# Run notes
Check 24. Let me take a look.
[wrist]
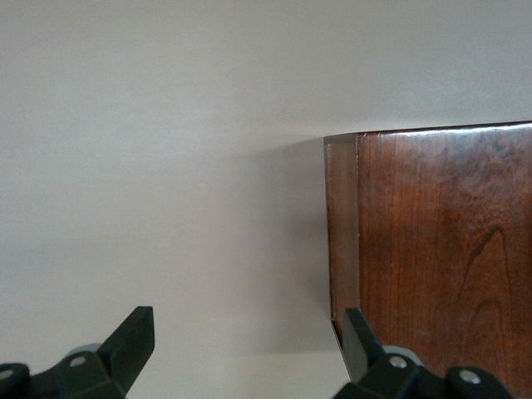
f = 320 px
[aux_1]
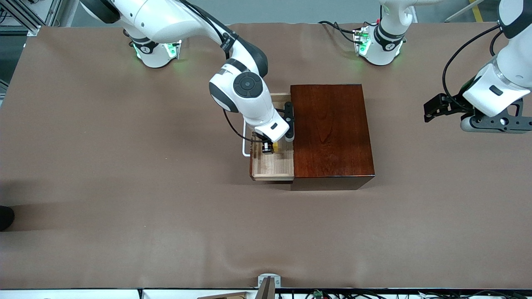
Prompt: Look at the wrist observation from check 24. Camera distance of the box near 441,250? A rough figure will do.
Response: 0.37 m

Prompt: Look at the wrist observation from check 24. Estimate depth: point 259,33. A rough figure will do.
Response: 0.52 m

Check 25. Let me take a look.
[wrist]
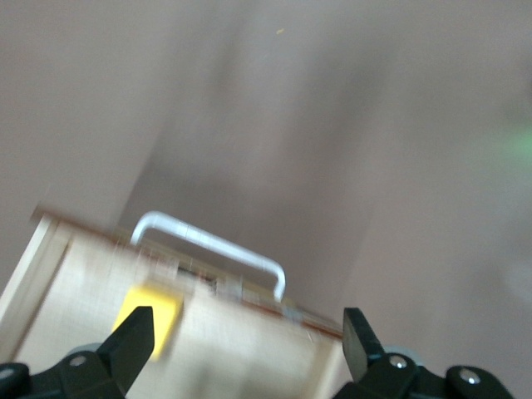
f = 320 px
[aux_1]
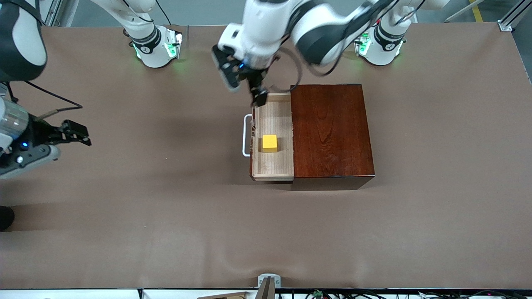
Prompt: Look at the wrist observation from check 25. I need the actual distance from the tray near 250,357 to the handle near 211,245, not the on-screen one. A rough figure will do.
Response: 0.17 m

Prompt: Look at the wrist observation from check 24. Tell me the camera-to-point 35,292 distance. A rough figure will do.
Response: 0.60 m

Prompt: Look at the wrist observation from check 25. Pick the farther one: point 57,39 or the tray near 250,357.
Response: point 57,39

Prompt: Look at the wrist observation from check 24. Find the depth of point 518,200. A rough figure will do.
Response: 0.36 m

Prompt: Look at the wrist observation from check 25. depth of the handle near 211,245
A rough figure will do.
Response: 0.49 m

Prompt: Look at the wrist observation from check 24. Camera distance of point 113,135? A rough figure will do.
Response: 0.55 m

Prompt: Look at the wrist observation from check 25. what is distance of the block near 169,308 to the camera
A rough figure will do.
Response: 0.38 m

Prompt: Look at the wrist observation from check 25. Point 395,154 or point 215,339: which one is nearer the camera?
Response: point 215,339

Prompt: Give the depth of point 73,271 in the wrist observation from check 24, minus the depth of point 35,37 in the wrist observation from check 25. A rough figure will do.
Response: 0.11 m

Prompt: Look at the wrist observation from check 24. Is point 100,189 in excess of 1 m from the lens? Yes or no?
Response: no

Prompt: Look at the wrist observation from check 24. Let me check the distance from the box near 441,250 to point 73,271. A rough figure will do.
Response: 0.61 m

